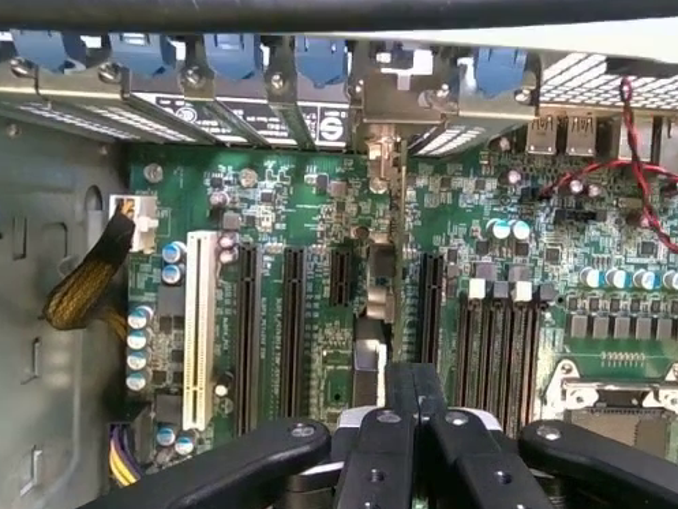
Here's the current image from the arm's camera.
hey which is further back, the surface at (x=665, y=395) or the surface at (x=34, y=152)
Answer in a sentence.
Measured from the camera, the farther of the surface at (x=665, y=395) and the surface at (x=34, y=152) is the surface at (x=665, y=395).
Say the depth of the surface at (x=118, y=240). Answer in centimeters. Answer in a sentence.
The surface at (x=118, y=240) sits 18.8 cm from the camera.
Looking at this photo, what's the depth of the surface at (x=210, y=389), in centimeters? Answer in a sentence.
Along the camera's viewing axis, the surface at (x=210, y=389) is 24.2 cm out.
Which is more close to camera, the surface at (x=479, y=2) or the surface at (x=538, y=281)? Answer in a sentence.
Out of the surface at (x=479, y=2) and the surface at (x=538, y=281), closest to the camera is the surface at (x=479, y=2).
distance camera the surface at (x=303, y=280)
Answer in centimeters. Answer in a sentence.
The camera is separated from the surface at (x=303, y=280) by 23.9 cm.
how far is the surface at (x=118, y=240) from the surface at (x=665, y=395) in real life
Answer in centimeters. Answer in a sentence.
The segment joining the surface at (x=665, y=395) and the surface at (x=118, y=240) has a length of 24.9 cm.
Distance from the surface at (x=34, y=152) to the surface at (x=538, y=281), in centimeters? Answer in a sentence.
distance from the surface at (x=538, y=281) to the surface at (x=34, y=152) is roughly 20.8 cm
